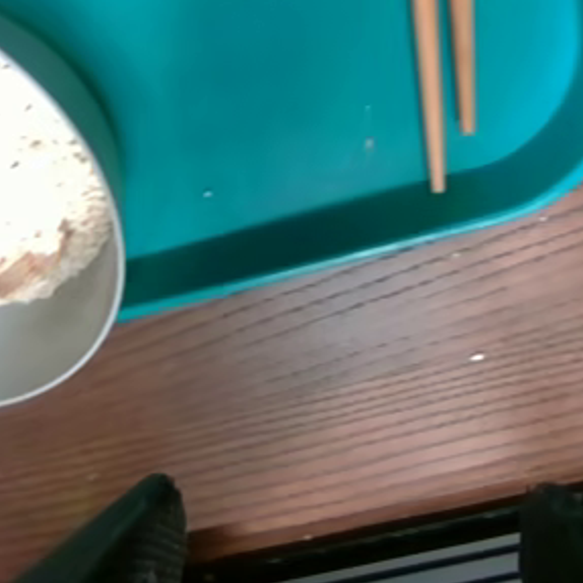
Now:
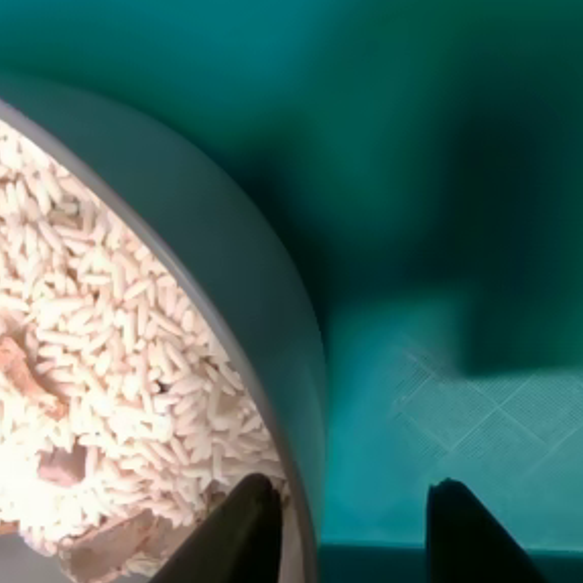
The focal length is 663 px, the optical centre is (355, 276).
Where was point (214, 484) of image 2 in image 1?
[65, 220]
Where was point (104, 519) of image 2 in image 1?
[3, 259]
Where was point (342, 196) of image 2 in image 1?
[93, 24]
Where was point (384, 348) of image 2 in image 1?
[146, 115]
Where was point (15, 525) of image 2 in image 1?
out of view
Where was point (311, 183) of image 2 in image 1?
[72, 20]
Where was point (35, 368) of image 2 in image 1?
out of view
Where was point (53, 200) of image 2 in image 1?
out of view
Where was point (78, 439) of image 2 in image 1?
out of view
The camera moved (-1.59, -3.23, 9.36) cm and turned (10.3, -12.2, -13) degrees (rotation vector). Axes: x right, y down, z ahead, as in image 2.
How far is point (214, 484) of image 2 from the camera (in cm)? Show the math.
Match in image 1: (65, 220)
Lens distortion: small
Corrected for the turn = (65, 220) rotated by (-10.3, 12.2, 13) degrees = (227, 295)
Parallax in y = 295 - 484 = -189 px
Pixels from centre = 295 - 276 = 19 px
Depth = (focal length * move down - pixels from centre * move ahead) / parallax = (663 * (-3.23) - 19 * 9.36) / (-189) = (-2141.49 - 177.84) / (-189) = -2319.33 / (-189) = 12.3 cm
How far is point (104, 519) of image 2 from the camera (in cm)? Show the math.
Match in image 1: (3, 259)
Lens distortion: small
Corrected for the turn = (3, 259) rotated by (-10.3, 12.2, 13) degrees = (165, 317)
Parallax in y = 317 - 519 = -202 px
Pixels from centre = 317 - 276 = 41 px
Depth = (focal length * move down - pixels from centre * move ahead) / parallax = (663 * (-3.23) - 41 * 9.36) / (-202) = (-2141.49 - 383.76) / (-202) = -2525.25 / (-202) = 12.5 cm
